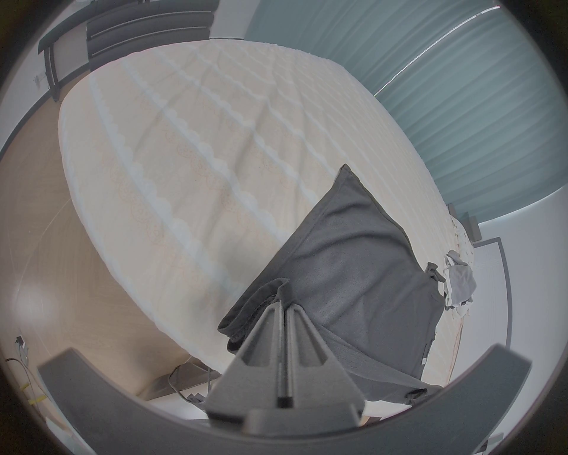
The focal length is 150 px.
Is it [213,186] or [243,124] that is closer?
[213,186]

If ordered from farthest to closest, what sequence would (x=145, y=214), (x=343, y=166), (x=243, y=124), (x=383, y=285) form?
(x=343, y=166)
(x=383, y=285)
(x=243, y=124)
(x=145, y=214)

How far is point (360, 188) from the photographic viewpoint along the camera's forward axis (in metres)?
0.256

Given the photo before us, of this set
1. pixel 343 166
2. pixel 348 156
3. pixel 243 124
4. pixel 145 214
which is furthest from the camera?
pixel 348 156

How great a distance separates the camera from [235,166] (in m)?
0.169

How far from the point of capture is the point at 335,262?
19.0 centimetres

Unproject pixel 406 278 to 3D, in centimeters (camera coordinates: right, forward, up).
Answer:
(26.8, 26.8, -11.0)

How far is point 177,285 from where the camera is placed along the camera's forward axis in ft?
0.381

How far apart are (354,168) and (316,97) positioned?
22.5 cm

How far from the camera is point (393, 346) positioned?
18.8 centimetres

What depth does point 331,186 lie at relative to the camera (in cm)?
23.6

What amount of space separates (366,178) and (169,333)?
0.403 m

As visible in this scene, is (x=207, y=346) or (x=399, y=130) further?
(x=399, y=130)

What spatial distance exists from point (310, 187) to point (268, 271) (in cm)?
13.0

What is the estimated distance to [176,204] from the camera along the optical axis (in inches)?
5.14

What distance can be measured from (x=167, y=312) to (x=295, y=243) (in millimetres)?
149

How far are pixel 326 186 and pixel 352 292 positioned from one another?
159 millimetres

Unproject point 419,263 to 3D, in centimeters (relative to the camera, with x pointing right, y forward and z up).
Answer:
(38.3, 33.6, -10.0)

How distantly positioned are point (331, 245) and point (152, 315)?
21.5 centimetres

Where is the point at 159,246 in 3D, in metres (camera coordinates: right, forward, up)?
(-0.112, 0.116, -0.017)

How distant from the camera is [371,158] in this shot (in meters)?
0.342

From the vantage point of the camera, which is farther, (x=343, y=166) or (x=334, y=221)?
(x=343, y=166)

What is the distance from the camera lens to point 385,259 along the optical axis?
0.242 m
